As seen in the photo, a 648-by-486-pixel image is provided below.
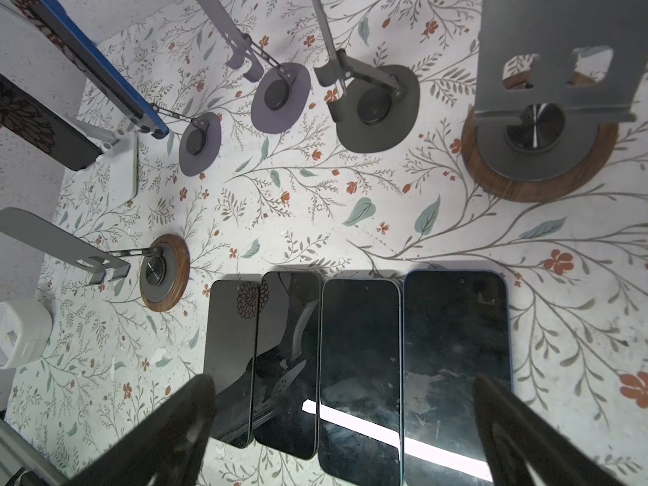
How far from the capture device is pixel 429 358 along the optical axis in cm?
19.6

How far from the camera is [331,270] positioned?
0.842ft

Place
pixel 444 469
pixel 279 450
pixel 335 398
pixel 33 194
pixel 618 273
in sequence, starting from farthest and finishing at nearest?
pixel 33 194, pixel 279 450, pixel 335 398, pixel 444 469, pixel 618 273

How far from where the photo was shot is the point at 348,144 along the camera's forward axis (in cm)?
26.6

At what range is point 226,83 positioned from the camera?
0.38 meters

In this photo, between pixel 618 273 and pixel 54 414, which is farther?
pixel 54 414

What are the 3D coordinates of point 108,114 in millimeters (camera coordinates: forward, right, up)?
(540, -404, 227)

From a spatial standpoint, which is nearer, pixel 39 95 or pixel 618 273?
pixel 618 273

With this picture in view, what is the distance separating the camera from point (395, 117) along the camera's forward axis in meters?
0.24

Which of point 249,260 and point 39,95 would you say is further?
point 39,95

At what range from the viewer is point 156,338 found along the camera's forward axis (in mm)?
369

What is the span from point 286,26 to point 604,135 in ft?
1.12

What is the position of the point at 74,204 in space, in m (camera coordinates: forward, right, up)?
(0.548, -0.467, 0.069)

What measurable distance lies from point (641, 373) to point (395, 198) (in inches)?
7.29

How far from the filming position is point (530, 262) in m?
0.18

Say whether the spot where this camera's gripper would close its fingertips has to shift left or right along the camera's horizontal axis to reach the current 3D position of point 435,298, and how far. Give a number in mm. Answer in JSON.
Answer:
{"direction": "right", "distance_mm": 76}

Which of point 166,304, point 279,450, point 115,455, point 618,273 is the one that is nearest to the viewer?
point 115,455

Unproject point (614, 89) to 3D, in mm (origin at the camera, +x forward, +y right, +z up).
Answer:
(116, 136, 67)

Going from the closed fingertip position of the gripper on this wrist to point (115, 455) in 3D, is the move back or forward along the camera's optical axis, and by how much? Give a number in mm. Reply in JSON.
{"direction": "back", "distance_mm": 29}

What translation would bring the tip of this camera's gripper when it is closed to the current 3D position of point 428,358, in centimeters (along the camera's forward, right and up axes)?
(10.0, 6.9, -3.0)

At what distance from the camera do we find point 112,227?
0.47m

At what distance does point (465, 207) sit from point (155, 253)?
14.39 inches

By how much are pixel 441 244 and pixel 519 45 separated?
0.410 ft

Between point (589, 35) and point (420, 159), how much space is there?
0.12 m

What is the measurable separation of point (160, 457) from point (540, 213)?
232mm

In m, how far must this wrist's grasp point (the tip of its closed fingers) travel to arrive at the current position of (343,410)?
0.15

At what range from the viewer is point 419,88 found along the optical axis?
0.24 m
